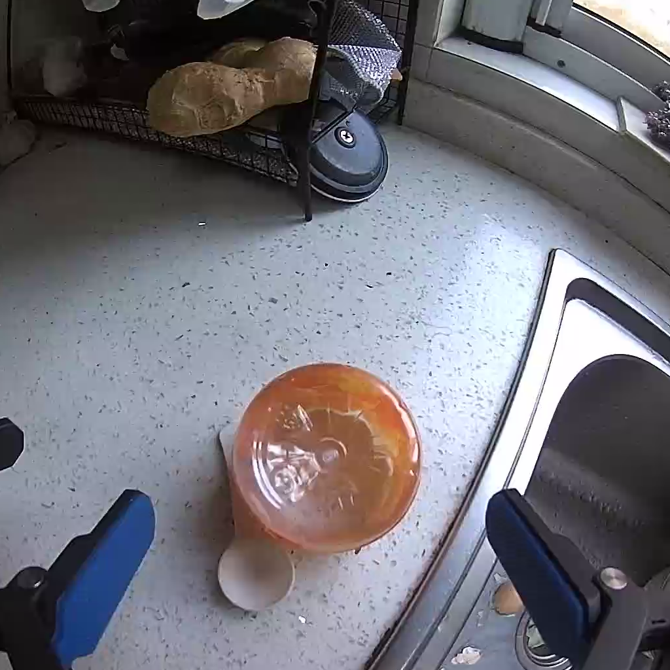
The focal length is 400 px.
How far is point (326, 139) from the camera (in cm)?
20.7
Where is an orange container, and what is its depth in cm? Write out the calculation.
Position in the image: (326, 446)
Opposite edges: (233, 446), (419, 470)
Span in pixels = sqrt((419 - 233)^2 + (470 - 446)^2) = 188 px
Physical span ≈ 5.9 cm
Depth = focal length * physical span / span in pixels = 400 * 5.9 / 188 = 12.6 cm
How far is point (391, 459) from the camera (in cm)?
12.0
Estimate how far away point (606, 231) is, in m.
0.242
